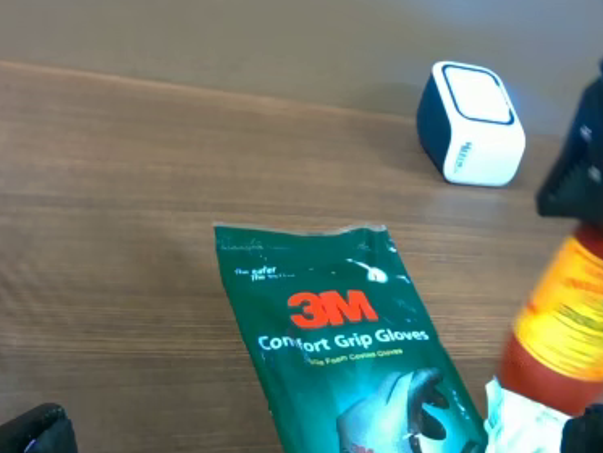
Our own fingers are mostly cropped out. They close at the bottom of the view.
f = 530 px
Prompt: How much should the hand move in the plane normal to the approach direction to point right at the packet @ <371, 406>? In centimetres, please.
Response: right by 2.4 cm and down by 13.0 cm

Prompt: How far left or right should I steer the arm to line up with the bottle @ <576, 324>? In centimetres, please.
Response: right by 13.6 cm

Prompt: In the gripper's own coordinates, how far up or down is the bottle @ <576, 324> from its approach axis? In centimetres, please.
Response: down by 9.2 cm

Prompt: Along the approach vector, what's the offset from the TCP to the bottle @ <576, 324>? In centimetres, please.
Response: about 16.7 cm

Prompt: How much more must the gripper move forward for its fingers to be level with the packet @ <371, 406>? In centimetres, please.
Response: about 14.5 cm

